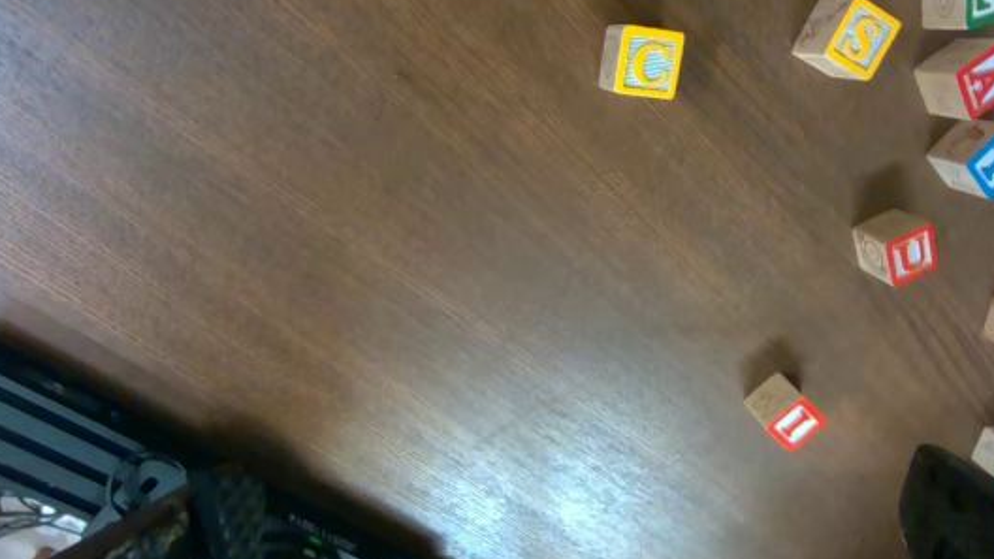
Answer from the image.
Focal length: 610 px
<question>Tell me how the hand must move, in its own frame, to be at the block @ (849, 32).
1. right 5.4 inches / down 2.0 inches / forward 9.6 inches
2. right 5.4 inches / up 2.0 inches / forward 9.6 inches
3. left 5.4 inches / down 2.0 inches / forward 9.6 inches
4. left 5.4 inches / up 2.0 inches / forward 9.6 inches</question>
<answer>2</answer>
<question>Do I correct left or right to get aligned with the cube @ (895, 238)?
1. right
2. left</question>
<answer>1</answer>
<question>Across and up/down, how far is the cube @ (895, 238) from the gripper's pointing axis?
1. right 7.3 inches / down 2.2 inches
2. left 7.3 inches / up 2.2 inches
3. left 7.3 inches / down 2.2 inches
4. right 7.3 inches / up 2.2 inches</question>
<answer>1</answer>
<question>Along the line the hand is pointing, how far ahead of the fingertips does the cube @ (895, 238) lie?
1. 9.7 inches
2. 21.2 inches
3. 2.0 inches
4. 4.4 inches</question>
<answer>1</answer>
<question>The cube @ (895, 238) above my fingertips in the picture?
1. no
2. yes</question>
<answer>2</answer>
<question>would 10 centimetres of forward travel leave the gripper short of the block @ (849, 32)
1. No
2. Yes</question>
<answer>2</answer>
